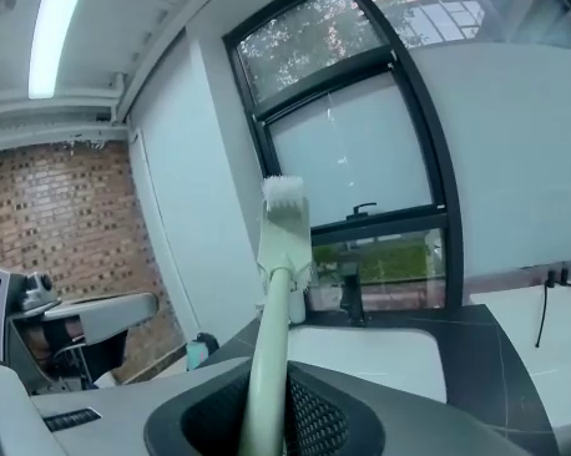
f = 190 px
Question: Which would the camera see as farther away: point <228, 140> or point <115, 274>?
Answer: point <115, 274>

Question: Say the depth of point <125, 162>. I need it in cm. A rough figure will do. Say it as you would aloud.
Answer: one hundred ninety centimetres

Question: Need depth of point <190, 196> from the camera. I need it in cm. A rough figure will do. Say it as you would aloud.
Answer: one hundred thirty-nine centimetres

